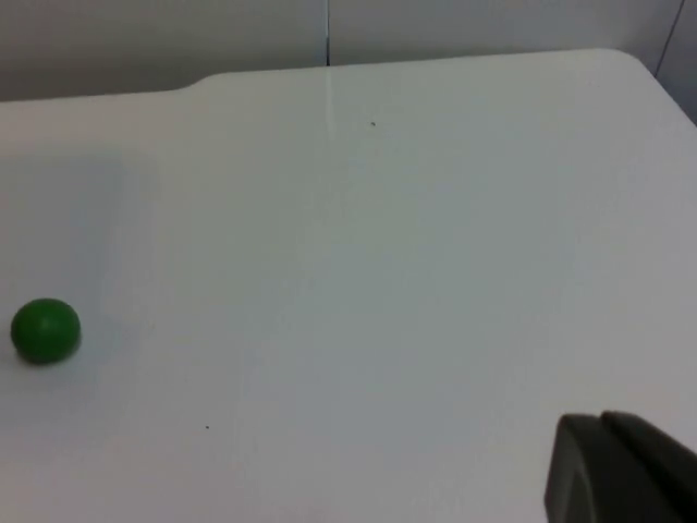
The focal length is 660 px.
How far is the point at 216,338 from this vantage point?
19.59 inches

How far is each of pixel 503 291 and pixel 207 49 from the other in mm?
448

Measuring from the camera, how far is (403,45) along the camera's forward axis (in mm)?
781

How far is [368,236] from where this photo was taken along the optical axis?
1.881ft

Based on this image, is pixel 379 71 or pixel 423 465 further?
pixel 379 71

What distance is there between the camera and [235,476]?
1.391 feet

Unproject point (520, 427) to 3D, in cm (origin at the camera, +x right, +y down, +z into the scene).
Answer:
(11.6, 9.9, 45.0)

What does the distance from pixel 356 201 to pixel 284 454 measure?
0.26m

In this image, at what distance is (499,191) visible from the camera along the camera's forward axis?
0.62 metres

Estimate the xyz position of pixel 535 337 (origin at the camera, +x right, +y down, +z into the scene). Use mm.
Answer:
(142, 43, 502)

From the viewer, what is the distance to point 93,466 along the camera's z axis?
1.404ft

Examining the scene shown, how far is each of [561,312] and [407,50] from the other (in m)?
0.41

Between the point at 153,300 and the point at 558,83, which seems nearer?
the point at 153,300

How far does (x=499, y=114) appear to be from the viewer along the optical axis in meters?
0.70

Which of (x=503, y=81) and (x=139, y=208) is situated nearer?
(x=139, y=208)

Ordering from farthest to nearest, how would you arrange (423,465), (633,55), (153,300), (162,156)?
1. (633,55)
2. (162,156)
3. (153,300)
4. (423,465)

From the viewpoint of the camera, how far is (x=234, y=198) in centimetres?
60.5

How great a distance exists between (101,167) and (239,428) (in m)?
0.32

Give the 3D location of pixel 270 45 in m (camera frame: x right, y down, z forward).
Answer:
(-0.087, -0.267, 0.758)

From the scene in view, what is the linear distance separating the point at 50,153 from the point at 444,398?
17.59 inches

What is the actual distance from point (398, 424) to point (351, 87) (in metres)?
0.42

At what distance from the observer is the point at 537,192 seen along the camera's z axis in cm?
61.6

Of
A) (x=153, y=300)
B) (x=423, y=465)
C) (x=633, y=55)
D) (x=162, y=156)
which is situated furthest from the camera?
(x=633, y=55)
